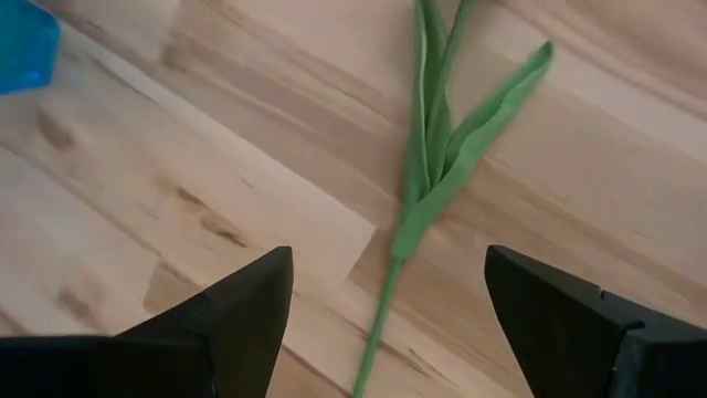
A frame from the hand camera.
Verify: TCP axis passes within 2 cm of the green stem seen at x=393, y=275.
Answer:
No
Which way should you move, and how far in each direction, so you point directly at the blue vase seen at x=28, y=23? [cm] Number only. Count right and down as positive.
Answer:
[-18.8, -7.7]
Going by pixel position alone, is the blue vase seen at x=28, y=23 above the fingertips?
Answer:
Yes
